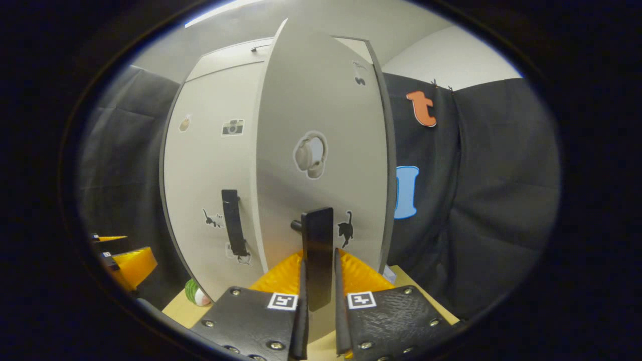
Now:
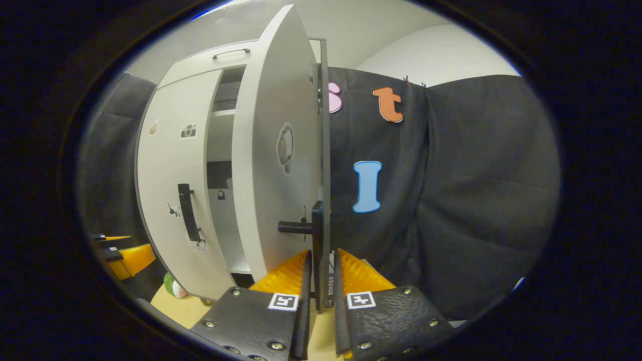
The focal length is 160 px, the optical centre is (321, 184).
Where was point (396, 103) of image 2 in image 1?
[429, 107]
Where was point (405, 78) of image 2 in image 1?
[433, 81]
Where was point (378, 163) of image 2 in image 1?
[416, 168]
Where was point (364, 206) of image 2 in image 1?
[402, 212]
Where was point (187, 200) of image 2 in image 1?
[233, 209]
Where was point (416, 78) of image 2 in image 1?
[443, 82]
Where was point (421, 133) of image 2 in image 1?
[453, 137]
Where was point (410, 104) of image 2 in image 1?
[441, 108]
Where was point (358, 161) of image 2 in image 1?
[398, 166]
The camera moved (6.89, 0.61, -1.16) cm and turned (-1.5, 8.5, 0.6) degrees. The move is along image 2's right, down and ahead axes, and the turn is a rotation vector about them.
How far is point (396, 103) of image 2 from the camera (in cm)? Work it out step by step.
In image 1: (429, 107)
Lens distortion: too large to triangulate
Estimated depth ≈ 73.4 cm
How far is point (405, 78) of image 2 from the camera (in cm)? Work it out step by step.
In image 1: (433, 81)
Lens distortion: too large to triangulate
Estimated depth ≈ 75.7 cm
